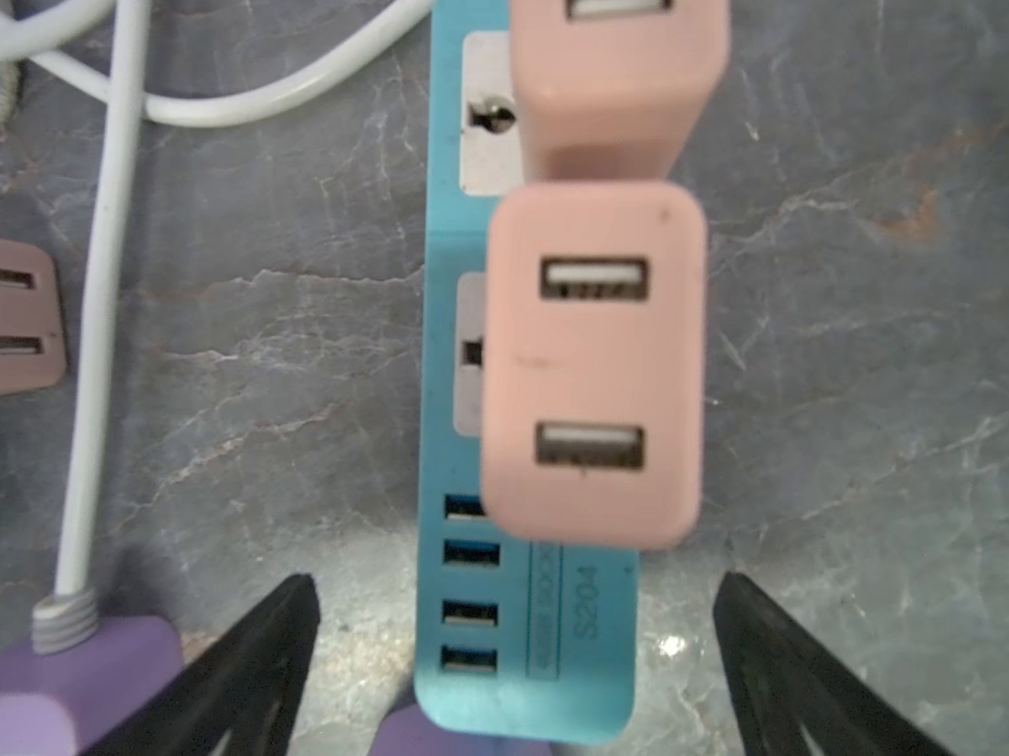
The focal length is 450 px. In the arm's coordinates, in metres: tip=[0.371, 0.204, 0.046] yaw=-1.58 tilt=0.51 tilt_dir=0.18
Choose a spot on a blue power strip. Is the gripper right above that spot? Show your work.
Blue power strip: at (523, 609)
Spot straight below the gripper: (510, 593)
Gap right in the picture ≈ 0.003 m
Gap up in the picture ≈ -0.003 m
Picture right, in the arm's axes = (cos(yaw), sin(yaw)) = (cos(-1.58), sin(-1.58)) = (-0.009, -1.000)
Picture up, in the arm's axes = (-sin(yaw), cos(yaw)) = (1.000, -0.009)
Move = gap right × picture right + gap up × picture up = 0.003 × (-0.009, -1.000) + (-0.003) × (1.000, -0.009) = (-0.003, -0.003) m
New position = tip + move = (0.371, 0.204) + (-0.003, -0.003) = (0.368, 0.201) m
Length of the move = √((-0.003)² + (-0.003)²) = 0.004 m
Lined up (within 0.02 m)? 0.004 < 0.02, so yes
